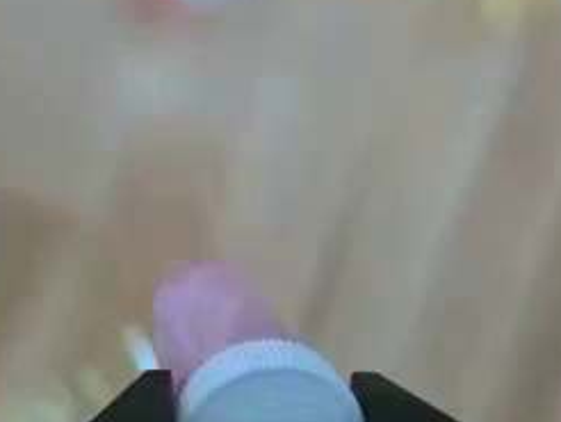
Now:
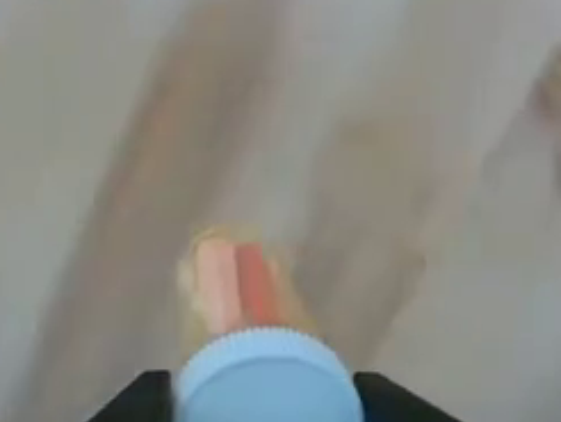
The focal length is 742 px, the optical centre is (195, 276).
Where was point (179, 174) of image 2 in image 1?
out of view
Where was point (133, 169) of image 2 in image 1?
out of view
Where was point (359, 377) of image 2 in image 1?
on the gripper
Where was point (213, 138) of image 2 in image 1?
out of view
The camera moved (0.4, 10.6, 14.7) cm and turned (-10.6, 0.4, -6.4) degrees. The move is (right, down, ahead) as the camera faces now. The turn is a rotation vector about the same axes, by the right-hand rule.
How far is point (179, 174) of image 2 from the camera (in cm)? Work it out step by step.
Match in image 1: out of view, so can't triangulate
Depth ≈ 18.3 cm
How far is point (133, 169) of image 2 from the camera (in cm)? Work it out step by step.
Match in image 1: out of view, so can't triangulate
Depth ≈ 18.1 cm
